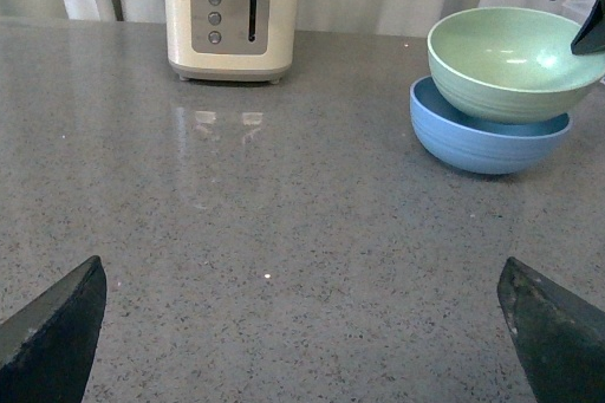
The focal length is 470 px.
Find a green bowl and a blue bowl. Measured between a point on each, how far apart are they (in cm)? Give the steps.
Green bowl: pixel (505, 66), depth ≈ 45.6 cm
Blue bowl: pixel (475, 144), depth ≈ 39.3 cm
Offset across the image ≈ 10.0 cm
Depth offset = 45.6 − 39.3 = 6.3 cm
Straight-line distance = √(offset across the image² + depth offset²) = √(10.0² + 6.3²) = 11.8 cm
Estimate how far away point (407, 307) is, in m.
0.293
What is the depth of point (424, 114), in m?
0.416
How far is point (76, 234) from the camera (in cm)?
34.6
